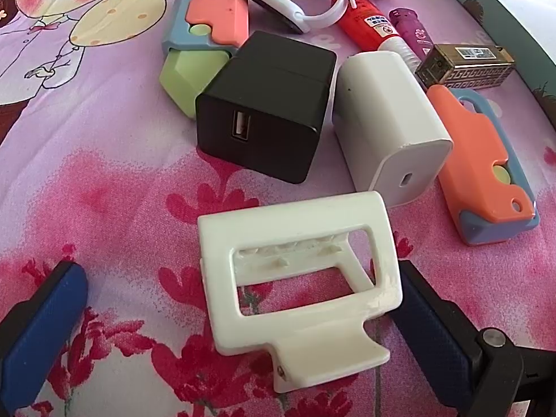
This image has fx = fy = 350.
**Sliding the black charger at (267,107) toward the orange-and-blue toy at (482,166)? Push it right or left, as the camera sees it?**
right

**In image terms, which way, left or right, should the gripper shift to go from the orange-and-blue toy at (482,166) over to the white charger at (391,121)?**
left

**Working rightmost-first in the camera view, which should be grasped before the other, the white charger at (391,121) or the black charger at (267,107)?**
the white charger

